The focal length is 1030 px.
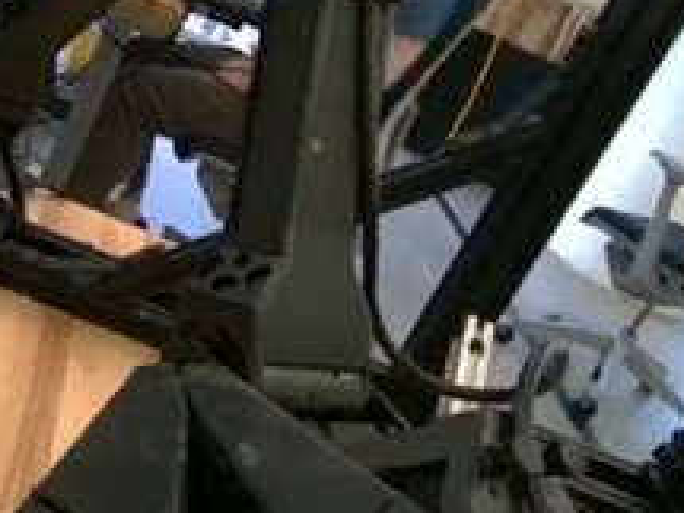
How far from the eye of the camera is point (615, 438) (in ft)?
10.73

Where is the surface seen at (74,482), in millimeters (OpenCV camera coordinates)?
(-20, 17, 75)

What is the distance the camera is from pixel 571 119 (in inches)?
26.10

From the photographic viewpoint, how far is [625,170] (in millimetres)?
4058

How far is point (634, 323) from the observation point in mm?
3830

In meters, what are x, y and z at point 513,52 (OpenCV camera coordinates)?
(0.615, -0.768, 4.113)

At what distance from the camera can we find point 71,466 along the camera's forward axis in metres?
0.08

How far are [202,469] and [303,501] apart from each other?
14mm

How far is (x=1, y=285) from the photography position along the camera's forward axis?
654 mm

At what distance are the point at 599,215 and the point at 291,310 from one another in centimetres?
345.5

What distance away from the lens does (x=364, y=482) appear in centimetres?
8.0

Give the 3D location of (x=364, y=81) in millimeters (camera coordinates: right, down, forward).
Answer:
(7, -67, 403)

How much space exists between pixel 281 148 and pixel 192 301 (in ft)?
0.22

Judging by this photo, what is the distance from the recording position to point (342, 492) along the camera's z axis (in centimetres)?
7.7

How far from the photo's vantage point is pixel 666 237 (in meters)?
3.54
